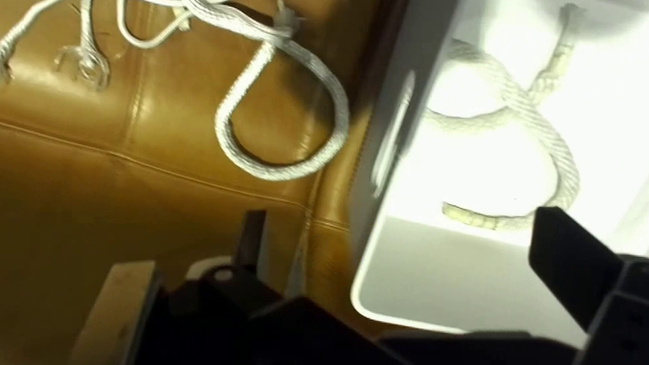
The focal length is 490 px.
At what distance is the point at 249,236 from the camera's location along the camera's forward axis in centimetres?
13.3

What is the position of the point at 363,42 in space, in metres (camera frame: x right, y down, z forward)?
(0.037, -0.133, 0.459)

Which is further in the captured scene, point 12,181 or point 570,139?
point 570,139

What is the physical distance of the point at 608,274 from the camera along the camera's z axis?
126mm

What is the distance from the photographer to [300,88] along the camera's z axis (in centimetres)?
47.8

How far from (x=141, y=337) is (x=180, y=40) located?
0.417 metres

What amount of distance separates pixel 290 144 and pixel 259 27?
122 mm

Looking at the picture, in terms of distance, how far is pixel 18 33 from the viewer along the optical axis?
452 mm

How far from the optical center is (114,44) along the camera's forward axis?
462 mm

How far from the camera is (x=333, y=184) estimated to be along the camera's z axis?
1.703 ft

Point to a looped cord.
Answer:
(229, 20)

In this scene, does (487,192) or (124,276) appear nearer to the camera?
(124,276)

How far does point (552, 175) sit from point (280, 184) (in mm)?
284

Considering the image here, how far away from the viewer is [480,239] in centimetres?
53.8

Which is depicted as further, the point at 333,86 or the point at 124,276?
the point at 333,86

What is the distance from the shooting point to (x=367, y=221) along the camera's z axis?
0.400 m

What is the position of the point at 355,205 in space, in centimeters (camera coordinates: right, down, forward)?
(3.0, 2.2, 46.8)

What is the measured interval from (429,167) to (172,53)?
0.919 feet
